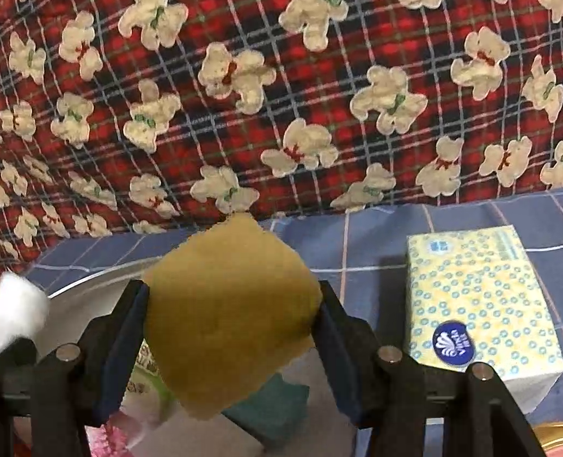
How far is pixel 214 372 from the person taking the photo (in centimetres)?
10.6

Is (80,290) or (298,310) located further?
(80,290)

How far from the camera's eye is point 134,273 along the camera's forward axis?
0.263 m

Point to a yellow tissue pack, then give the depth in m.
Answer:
(482,305), 0.164 m

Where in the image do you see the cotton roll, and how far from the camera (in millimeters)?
(13, 315), 132 millimeters

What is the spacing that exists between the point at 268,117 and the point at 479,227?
0.242 meters

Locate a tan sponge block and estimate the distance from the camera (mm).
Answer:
(228, 321), 107 mm

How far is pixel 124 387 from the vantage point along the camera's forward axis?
0.079m

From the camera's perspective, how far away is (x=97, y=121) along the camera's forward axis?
0.324 m

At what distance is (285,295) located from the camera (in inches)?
4.29

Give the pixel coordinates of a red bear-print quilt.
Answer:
(277, 16)

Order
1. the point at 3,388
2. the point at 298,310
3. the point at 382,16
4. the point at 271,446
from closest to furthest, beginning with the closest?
1. the point at 3,388
2. the point at 298,310
3. the point at 271,446
4. the point at 382,16

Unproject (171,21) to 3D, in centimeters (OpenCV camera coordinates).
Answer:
(-9.6, -19.1, 25.4)

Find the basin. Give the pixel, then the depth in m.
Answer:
(84,289), 0.249 m

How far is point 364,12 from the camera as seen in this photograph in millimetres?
242

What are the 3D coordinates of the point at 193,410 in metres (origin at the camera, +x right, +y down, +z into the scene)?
(-0.030, 0.070, 0.111)

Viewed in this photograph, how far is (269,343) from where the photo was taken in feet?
0.359

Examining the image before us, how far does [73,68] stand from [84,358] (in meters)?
0.349

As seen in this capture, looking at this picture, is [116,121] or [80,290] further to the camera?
[116,121]

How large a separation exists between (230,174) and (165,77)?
0.409 feet

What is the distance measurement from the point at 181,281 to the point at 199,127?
0.244 m

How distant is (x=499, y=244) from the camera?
0.199 meters
